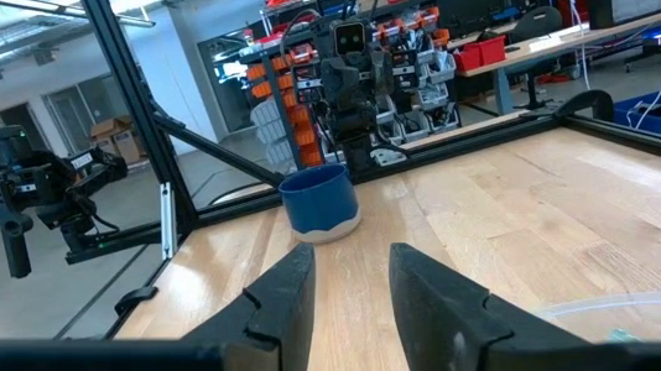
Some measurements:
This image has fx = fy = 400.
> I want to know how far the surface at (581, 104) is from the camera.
70.9 centimeters
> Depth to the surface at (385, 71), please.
58.8 centimeters
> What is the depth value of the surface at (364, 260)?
48.5 centimeters
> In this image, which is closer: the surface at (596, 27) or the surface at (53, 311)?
the surface at (596, 27)
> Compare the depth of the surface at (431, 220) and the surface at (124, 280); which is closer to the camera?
the surface at (431, 220)
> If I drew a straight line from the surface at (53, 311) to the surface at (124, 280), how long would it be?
46.6 centimeters
